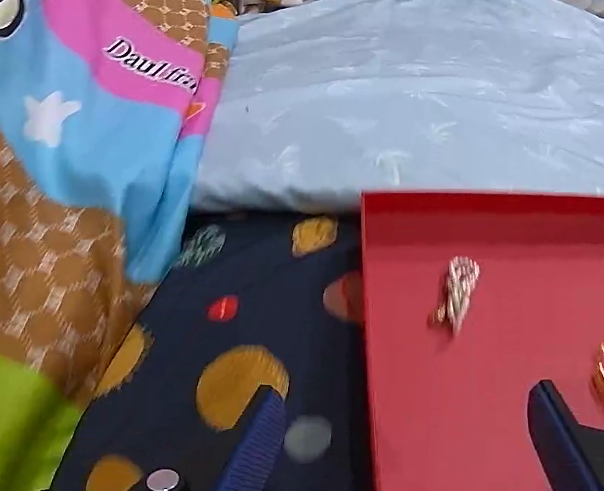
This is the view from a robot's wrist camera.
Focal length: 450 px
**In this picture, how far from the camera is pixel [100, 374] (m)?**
0.265m

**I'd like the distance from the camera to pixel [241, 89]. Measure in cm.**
49.7cm

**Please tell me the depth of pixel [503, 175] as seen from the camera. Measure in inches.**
13.3in

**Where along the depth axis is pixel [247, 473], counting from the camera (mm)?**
90mm

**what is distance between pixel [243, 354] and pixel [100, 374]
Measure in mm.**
100mm

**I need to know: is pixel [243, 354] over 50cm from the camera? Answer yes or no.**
no

